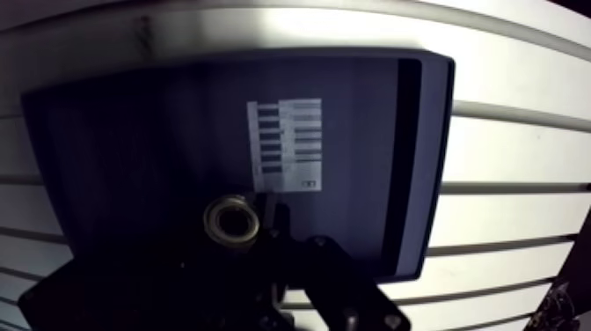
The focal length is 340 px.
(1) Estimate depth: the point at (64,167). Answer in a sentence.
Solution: The picture puts the point at (64,167) at a depth of 165 mm.
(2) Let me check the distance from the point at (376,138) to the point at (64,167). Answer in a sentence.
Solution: The point at (376,138) and the point at (64,167) are 177 mm apart.
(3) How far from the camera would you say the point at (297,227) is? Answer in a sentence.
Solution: From where the picture was taken, the point at (297,227) is about 191 mm away.
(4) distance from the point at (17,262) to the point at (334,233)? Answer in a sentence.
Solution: The point at (334,233) lies at a distance from the point at (17,262) of about 275 mm.
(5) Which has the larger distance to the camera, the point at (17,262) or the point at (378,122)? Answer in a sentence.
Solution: From the camera's viewpoint, the farther of the point at (17,262) and the point at (378,122) is the point at (17,262).
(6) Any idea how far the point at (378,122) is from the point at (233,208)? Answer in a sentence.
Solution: The point at (233,208) lies at a distance from the point at (378,122) of about 87 mm.
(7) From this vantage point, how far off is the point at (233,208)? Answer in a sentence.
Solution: The distance between the lens and the point at (233,208) is 177 mm.
